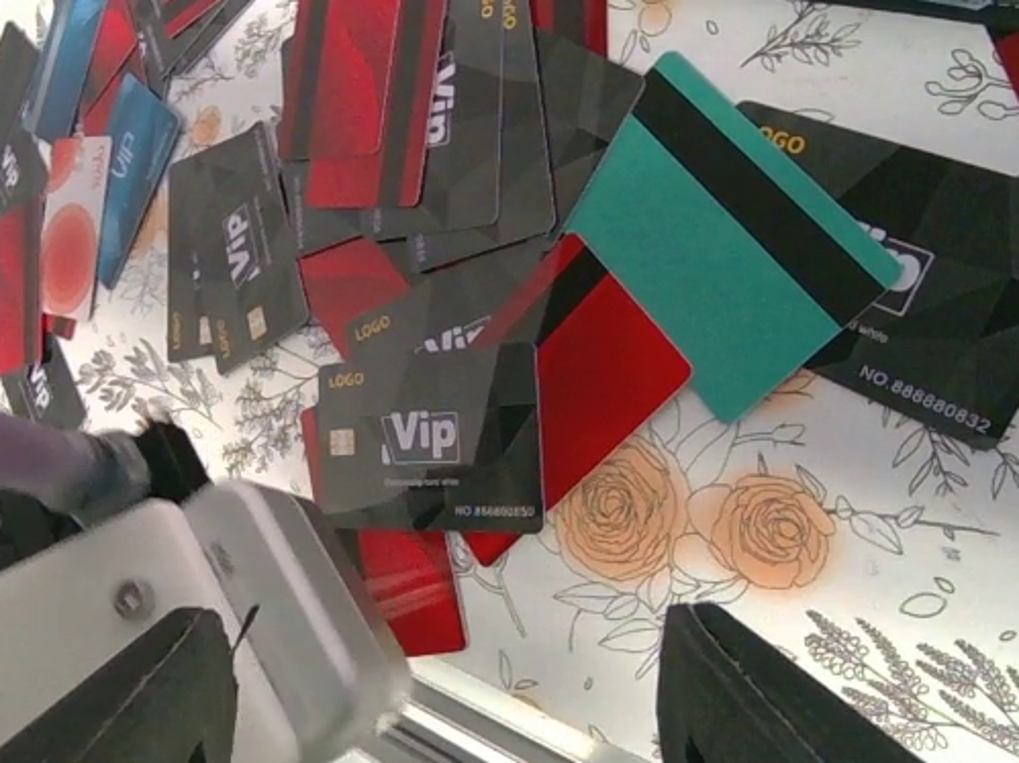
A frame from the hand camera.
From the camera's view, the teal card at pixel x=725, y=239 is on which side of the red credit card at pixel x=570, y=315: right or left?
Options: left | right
right
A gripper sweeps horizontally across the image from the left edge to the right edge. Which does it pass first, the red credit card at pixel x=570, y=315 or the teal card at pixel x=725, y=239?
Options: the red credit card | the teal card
the red credit card
